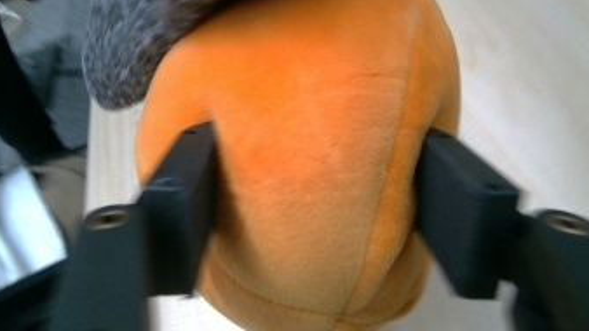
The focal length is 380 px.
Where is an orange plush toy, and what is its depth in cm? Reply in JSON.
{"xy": [309, 61], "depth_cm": 8.5}
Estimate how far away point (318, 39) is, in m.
0.086
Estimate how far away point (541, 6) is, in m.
0.244
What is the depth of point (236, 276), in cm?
8.7
